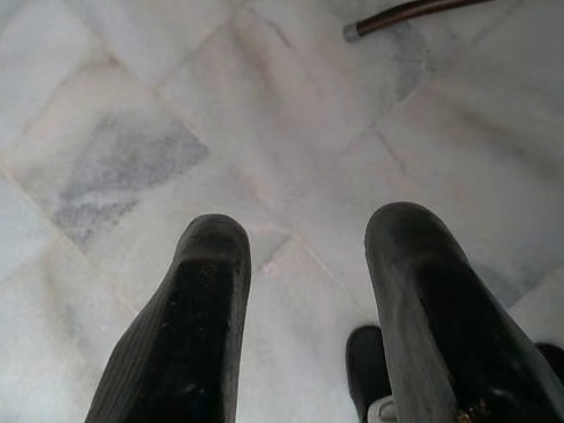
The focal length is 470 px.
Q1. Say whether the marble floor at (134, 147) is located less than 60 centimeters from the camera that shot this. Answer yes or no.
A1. No.

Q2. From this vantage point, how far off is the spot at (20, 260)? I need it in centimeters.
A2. 71.6

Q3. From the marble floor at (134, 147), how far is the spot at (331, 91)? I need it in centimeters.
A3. 31.4

